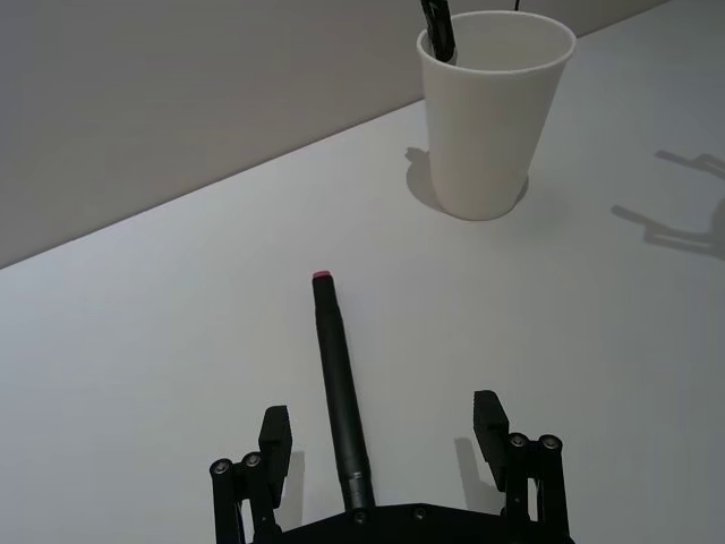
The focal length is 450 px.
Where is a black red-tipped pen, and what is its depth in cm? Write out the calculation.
Position in the image: (335, 363)
Endpoints: (325, 393), (355, 388)
Apparent span = sqrt((355 - 325)^2 + (393 - 388)^2) = 30 px
Physical span: about 1.6 cm
Depth = focal length * physical span / apparent span = 450 * 1.6 / 30 = 24.0 cm
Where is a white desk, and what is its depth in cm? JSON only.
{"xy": [170, 341], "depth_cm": 26.1}
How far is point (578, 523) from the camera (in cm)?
19.4
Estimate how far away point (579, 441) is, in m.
0.22
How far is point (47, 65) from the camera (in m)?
0.26
